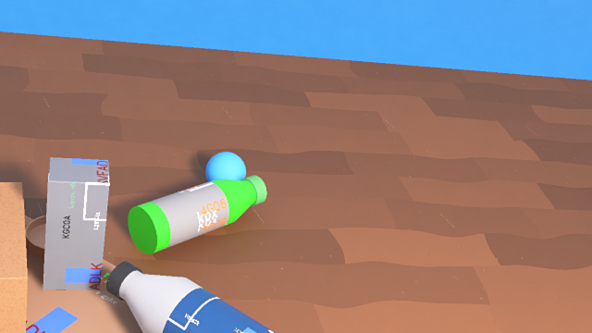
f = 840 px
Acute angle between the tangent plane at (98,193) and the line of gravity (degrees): 0
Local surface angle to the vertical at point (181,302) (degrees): 67
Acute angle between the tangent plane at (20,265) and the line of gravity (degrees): 89
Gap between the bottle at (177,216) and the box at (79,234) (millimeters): 44
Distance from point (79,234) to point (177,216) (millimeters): 108
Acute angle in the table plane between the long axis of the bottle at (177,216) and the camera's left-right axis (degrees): 44
